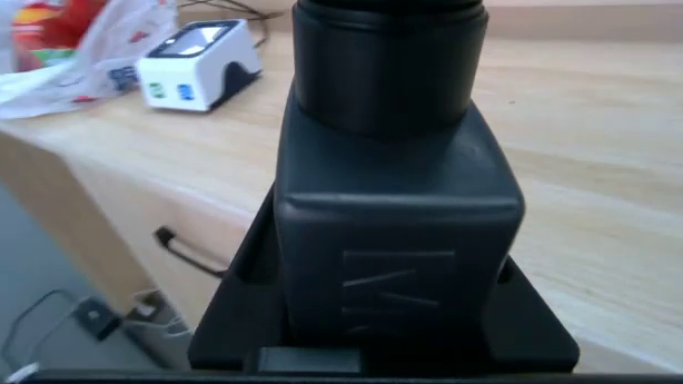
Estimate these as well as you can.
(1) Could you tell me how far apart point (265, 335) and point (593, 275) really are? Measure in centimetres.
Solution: approximately 18.6 cm
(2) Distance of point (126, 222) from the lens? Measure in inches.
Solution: approximately 16.3 in
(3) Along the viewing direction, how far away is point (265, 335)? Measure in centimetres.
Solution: approximately 6.9 cm
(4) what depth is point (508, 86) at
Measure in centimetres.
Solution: approximately 33.9 cm
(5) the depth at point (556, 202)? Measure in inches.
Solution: approximately 8.9 in
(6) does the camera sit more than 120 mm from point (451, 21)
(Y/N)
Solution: N
